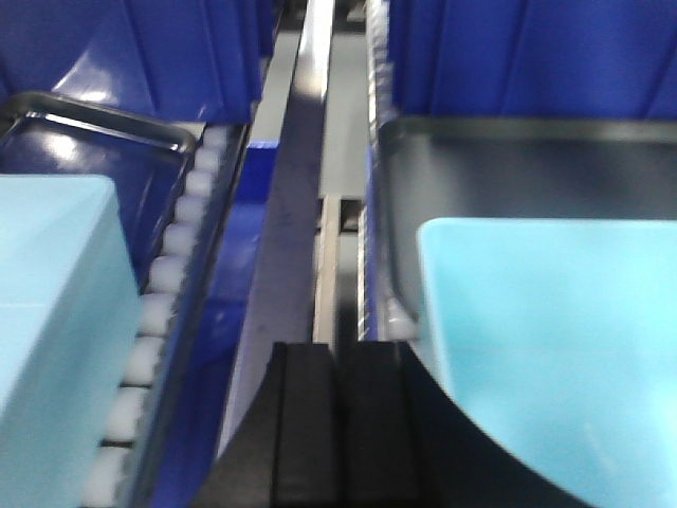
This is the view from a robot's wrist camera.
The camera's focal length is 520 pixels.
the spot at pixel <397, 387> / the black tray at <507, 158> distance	40.8 centimeters
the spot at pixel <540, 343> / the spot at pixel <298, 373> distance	26.3 centimeters
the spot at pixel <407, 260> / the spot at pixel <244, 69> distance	23.2 centimeters
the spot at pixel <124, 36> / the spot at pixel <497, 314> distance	38.3 centimeters
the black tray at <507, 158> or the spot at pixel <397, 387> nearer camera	the spot at pixel <397, 387>
